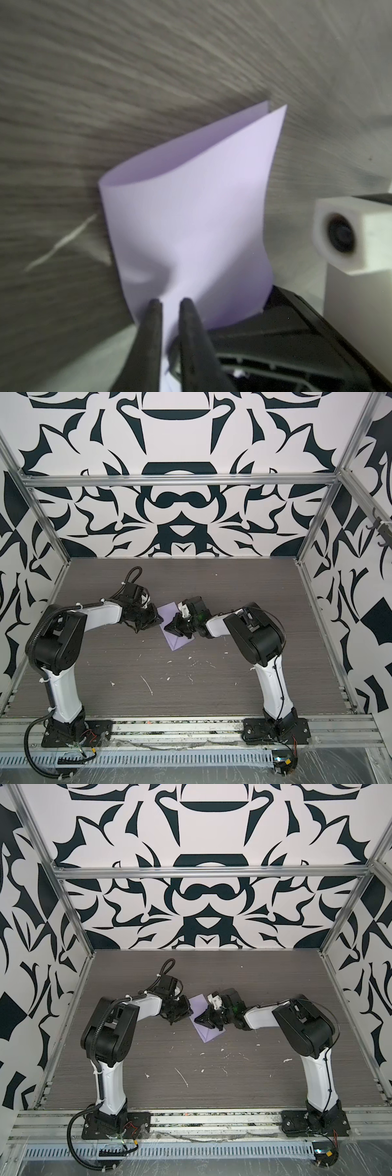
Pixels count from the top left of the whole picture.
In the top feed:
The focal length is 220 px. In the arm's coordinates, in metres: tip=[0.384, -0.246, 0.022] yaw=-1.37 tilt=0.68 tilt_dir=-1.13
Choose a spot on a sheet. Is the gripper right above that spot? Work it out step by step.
Sheet: at (187, 210)
Spot straight below the gripper: (154, 301)
Offset right in the picture ≈ 0.014 m
Offset up in the picture ≈ 0.040 m
Picture right, in the arm's axes = (cos(yaw), sin(yaw)) = (cos(-1.37), sin(-1.37)) = (0.199, -0.980)
Picture up, in the arm's axes = (-sin(yaw), cos(yaw)) = (0.980, 0.199)
Move = offset right × picture right + offset up × picture up = 0.014 × (0.199, -0.980) + 0.040 × (0.980, 0.199) = (0.042, -0.006) m
Goal = tip + move = (0.384, -0.246) + (0.042, -0.006) = (0.426, -0.252) m
Distance to move = √(0.042² + (-0.006)²) = 0.042 m
Lined up (within 0.02 m)? 0.042 ≥ 0.02, so no
